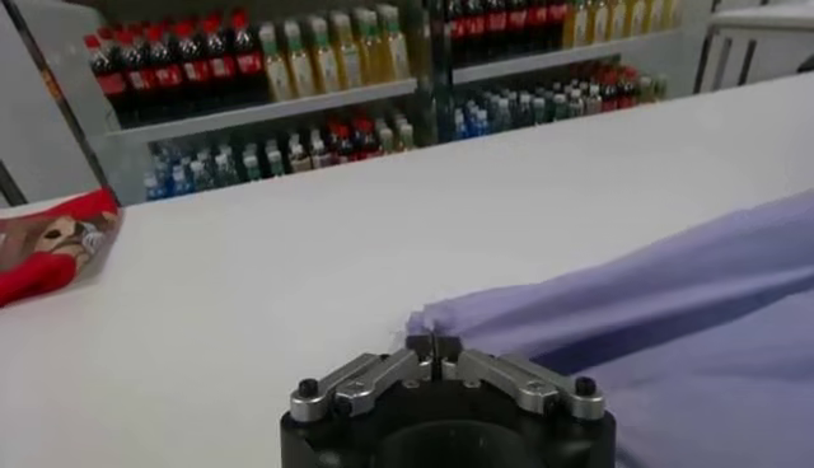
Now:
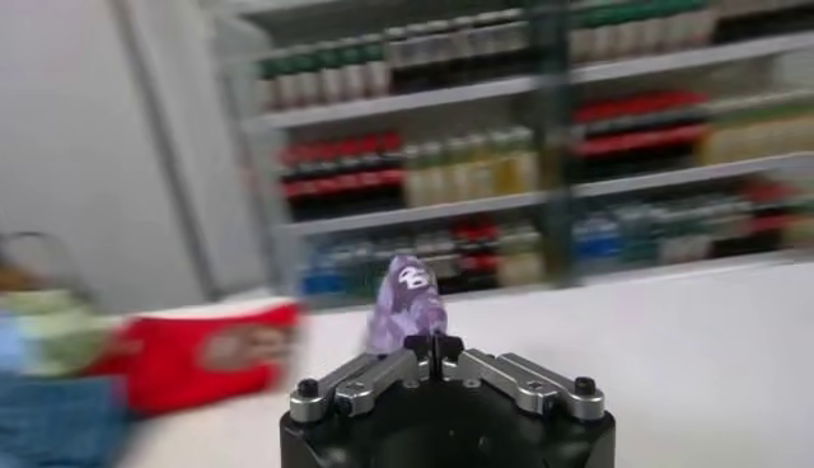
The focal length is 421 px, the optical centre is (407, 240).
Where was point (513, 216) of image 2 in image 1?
[384, 109]
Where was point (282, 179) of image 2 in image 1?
[101, 71]
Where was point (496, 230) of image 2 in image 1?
[369, 125]
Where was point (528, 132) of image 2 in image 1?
[394, 10]
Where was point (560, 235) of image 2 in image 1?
[431, 127]
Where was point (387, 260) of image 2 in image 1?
[252, 166]
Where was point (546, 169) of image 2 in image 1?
[413, 55]
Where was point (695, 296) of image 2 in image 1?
[564, 140]
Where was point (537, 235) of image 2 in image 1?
[410, 128]
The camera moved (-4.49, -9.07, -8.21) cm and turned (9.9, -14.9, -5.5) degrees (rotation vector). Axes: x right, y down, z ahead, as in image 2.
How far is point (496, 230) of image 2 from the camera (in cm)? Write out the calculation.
In image 1: (369, 125)
Lens distortion: small
With the camera's turn undone = (369, 125) rotated by (-9.9, 14.9, 5.5) degrees = (486, 202)
Parallax in y = 202 - 230 = -28 px
Pixels from centre = 202 - 240 = -38 px
Depth = (focal length * move down - pixels from centre * move ahead) / parallax = (421 * (-9.07) - (-38) * (-8.21)) / (-28) = (-3818.47 - 311.98) / (-28) = -4130.45 / (-28) = 147.5 cm
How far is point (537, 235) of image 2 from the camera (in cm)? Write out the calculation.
In image 1: (410, 128)
Lens distortion: small
With the camera's turn undone = (410, 128) rotated by (-9.9, 14.9, 5.5) degrees = (528, 207)
Parallax in y = 207 - 235 = -28 px
Pixels from centre = 207 - 240 = -33 px
Depth = (focal length * move down - pixels from centre * move ahead) / parallax = (421 * (-9.07) - (-33) * (-8.21)) / (-28) = (-3818.47 - 270.93) / (-28) = -4089.4 / (-28) = 146.1 cm
